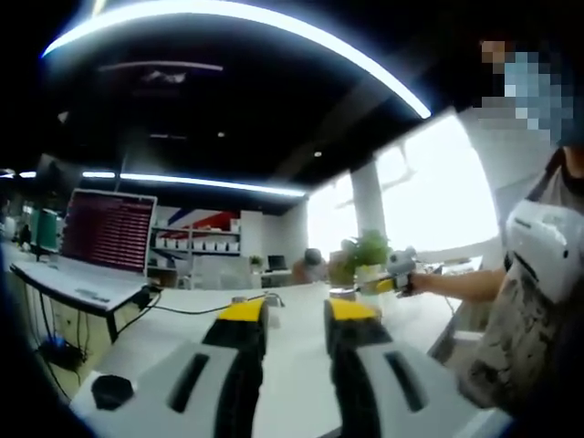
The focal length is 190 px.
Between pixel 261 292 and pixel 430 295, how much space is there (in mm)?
917

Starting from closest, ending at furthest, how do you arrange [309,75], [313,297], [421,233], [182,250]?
[313,297] < [309,75] < [421,233] < [182,250]

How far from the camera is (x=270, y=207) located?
5.997m

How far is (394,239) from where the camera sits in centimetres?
264.7

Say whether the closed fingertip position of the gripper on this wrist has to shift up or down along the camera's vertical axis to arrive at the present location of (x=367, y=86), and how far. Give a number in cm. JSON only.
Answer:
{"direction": "up", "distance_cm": 173.6}

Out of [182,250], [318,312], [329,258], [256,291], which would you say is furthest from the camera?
[182,250]

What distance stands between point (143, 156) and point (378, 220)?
181.62 inches

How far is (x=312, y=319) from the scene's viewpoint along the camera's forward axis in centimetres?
52.9

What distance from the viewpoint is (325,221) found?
169.27 inches

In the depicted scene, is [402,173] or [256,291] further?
[402,173]

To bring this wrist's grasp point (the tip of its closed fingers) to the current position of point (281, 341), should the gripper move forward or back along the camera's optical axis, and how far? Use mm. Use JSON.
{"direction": "forward", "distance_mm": 246}

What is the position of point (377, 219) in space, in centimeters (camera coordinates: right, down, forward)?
(135.4, 2.8, 299.1)

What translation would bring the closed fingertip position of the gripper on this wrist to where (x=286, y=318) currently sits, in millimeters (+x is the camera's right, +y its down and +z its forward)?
(-28, 276, 438)

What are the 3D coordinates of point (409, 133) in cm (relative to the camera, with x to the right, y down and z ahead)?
(178.4, -132.7, 241.7)

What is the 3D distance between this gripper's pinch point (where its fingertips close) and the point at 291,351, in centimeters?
29.5

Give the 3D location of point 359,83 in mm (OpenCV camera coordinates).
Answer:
(791, -1691, 1874)

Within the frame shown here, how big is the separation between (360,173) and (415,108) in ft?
5.846

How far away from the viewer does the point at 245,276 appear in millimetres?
1577

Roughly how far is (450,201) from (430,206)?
0.326 meters

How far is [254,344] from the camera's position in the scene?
0.227 feet

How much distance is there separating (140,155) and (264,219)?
4.141m

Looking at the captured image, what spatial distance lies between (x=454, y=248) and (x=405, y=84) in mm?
2012

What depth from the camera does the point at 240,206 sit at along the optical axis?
570.0 cm

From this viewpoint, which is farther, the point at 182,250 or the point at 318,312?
the point at 182,250

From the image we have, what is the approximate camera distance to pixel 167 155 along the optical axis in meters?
2.955

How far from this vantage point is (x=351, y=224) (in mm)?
3526
